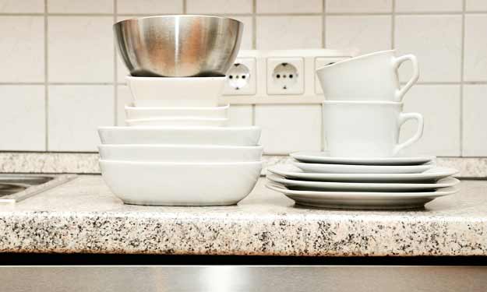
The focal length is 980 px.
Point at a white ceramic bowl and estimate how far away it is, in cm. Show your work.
Location: (179, 153)
Opposite edges: (100, 153), (260, 154)
Apparent size = √((260 - 100)² + (154 - 153)²) = 160 px
Real size ≈ 20.3 cm
Distance from the camera = focal length × real size / apparent size = 980 × 20.3 / 160 = 124.3 cm
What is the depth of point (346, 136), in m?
1.29
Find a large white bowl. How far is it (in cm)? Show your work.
Location: (181, 135)
Opposite edges: (100, 135), (259, 135)
Apparent size = 259 - 100 = 159 px
Real size ≈ 20.1 cm
Distance from the camera = focal length × real size / apparent size = 980 × 20.1 / 159 = 123.9 cm
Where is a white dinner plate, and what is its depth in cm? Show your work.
Location: (362, 198)
Opposite edges: (267, 186), (457, 191)
Apparent size = √((457 - 267)² + (191 - 186)²) = 190 px
Real size ≈ 23.9 cm
Distance from the camera = focal length × real size / apparent size = 980 × 23.9 / 190 = 123.3 cm
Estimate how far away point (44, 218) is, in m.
1.18
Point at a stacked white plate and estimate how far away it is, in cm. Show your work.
Location: (362, 181)
Opposite edges: (269, 180), (457, 183)
Apparent size = √((457 - 269)² + (183 - 180)²) = 188 px
Real size ≈ 23.8 cm
Distance from the camera = focal length × real size / apparent size = 980 × 23.8 / 188 = 124.1 cm
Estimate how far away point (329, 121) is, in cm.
130.6
